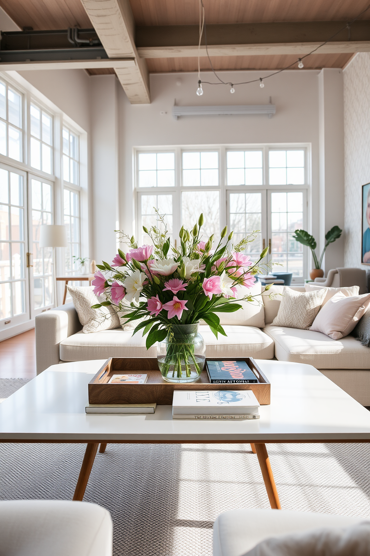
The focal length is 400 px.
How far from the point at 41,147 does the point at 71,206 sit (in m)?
1.21

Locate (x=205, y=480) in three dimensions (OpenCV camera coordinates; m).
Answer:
(0.09, 0.89, 1.75)

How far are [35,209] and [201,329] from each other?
3.62 metres

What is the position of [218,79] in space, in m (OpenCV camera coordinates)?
(0.58, -3.52, 7.03)

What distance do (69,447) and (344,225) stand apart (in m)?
6.14

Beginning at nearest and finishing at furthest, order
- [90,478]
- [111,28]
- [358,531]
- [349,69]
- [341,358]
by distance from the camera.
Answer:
[358,531] < [90,478] < [341,358] < [111,28] < [349,69]

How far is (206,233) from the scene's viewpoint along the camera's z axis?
7391 mm

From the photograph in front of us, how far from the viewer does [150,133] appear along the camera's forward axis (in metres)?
7.15

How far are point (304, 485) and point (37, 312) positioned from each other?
15.8 feet

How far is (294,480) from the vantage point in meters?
1.75

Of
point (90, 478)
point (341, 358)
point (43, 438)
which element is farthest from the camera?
point (341, 358)

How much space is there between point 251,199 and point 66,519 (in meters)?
6.96

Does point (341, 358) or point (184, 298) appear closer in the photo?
point (184, 298)

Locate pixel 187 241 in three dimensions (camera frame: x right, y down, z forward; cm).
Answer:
(1, -14, 152)

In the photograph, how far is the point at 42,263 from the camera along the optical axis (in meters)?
5.86

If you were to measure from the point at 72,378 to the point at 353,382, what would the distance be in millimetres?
1752

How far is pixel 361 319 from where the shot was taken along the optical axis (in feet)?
9.11

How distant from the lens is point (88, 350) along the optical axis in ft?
8.86

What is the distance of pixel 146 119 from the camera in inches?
281

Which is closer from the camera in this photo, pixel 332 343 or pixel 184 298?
pixel 184 298

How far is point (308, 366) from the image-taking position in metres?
1.98

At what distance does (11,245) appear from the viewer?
5027mm

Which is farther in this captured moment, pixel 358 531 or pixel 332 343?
pixel 332 343
